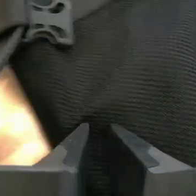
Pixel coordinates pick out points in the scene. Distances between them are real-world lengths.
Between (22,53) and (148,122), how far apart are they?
9.4cm

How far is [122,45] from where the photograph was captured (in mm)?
127

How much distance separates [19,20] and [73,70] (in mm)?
47

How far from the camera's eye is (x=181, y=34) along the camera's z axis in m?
0.126

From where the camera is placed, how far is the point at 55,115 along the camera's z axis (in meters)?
0.108

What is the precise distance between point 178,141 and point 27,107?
94 millimetres

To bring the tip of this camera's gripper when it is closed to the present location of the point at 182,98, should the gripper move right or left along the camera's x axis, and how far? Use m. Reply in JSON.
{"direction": "right", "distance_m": 0.053}

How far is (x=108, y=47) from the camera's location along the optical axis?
5.02 inches

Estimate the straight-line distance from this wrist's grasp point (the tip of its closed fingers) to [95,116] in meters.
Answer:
0.010

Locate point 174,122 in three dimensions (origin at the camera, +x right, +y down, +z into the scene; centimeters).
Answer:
(4.3, 1.4, 10.7)

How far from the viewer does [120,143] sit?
0.076 m

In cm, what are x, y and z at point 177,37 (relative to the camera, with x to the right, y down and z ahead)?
(5.3, -4.1, 12.5)

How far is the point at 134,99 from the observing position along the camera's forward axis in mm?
110

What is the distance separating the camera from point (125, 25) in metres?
0.134

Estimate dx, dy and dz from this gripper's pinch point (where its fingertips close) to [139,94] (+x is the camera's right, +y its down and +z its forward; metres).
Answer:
(0.028, -0.022, 0.001)

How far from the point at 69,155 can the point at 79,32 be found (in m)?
0.097

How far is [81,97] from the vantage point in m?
0.110

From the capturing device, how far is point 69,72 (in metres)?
0.117

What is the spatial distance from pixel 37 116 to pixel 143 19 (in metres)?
0.103

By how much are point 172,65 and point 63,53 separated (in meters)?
0.072

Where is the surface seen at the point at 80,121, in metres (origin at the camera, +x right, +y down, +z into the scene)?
(-0.011, 0.014, 0.107)
